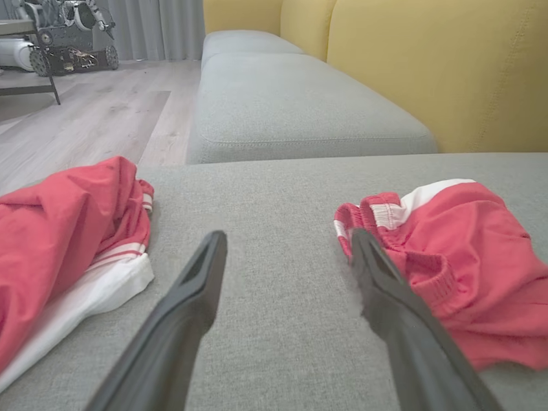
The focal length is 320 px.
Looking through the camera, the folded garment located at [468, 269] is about 203 mm away.
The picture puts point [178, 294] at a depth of 78 mm.
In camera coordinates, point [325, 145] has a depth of 655 mm.
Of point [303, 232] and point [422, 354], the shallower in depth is point [422, 354].
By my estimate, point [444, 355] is 59 mm from the camera.
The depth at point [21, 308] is 194 mm.
